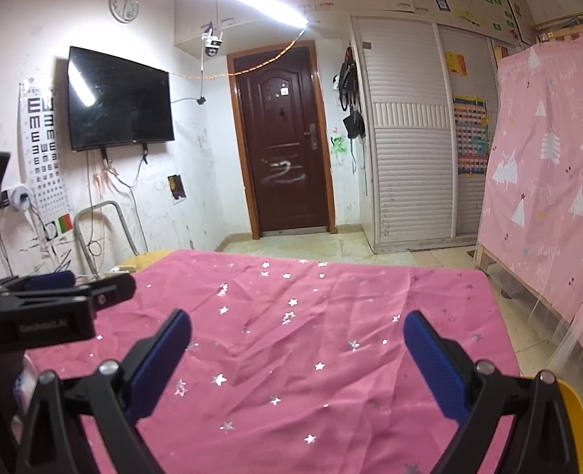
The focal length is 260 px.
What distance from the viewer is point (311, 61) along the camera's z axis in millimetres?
2107

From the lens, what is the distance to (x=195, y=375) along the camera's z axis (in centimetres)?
20.1

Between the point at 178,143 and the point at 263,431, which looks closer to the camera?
the point at 263,431

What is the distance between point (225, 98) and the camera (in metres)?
2.307

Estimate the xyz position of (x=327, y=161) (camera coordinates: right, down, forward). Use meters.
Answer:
(0.350, -0.741, 2.439)

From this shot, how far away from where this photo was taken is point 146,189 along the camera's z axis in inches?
56.97

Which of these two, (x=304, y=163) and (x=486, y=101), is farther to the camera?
(x=304, y=163)

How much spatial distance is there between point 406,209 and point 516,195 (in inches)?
38.45

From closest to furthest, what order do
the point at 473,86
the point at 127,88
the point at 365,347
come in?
the point at 365,347, the point at 127,88, the point at 473,86

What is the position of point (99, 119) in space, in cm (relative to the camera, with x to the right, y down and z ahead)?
(-96.3, -59.1, 93.0)

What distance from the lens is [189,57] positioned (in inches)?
74.20

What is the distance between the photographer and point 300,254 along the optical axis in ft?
7.426

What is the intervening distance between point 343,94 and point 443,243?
1.495 meters

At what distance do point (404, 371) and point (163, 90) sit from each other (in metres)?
1.989

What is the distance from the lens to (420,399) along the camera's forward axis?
146 millimetres

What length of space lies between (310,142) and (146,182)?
1.601 metres

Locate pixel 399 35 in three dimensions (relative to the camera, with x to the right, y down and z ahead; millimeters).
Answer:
(830, -1594, 1445)

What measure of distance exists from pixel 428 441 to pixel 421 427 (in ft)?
0.041

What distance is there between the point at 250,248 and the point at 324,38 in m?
2.262

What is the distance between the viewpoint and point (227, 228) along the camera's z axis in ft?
9.163

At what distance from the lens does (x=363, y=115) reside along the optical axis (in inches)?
68.11

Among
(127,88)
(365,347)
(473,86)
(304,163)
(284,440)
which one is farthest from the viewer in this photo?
(304,163)

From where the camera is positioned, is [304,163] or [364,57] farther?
[304,163]
